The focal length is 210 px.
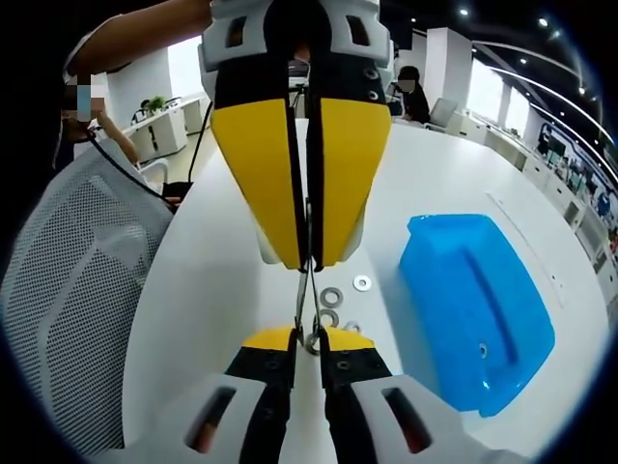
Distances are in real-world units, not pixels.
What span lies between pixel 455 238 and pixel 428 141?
1.605ft

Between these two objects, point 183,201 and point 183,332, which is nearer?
point 183,332

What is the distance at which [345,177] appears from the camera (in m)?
0.049

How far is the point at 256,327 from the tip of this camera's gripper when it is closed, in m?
0.051

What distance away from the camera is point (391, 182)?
11.86 inches

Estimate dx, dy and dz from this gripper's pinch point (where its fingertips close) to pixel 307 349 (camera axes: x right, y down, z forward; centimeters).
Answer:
(-0.7, 2.0, 0.7)

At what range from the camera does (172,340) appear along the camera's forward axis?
0.125 metres

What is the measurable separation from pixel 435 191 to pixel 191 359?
384 mm

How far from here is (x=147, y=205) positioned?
0.201 metres

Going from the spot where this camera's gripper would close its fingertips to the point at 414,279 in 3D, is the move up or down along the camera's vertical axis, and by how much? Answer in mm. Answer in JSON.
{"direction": "up", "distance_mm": 25}

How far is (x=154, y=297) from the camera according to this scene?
15.1cm

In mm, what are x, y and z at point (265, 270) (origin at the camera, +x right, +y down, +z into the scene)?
(-43, 31, 182)

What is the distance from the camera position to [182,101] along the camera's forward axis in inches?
114.67

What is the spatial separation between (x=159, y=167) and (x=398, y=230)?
104.2cm

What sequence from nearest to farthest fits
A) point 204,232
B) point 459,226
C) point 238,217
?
point 459,226 → point 204,232 → point 238,217

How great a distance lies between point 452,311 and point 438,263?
0.035 m

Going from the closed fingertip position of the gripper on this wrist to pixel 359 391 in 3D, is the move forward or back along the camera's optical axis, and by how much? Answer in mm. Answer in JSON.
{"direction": "back", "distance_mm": 76}

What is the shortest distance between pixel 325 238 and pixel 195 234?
0.705 feet

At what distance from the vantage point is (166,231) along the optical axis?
0.713 ft

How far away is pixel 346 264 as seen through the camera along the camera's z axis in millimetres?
188

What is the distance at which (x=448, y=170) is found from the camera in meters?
0.361

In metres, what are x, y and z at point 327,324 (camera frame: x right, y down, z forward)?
(0.012, 0.068, 0.147)

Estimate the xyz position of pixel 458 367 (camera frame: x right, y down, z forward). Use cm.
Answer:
(9.7, 8.7, 8.8)

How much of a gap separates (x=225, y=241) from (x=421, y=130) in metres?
0.772

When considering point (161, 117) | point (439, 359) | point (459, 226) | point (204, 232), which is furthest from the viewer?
point (161, 117)

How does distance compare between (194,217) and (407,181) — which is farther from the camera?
(407,181)
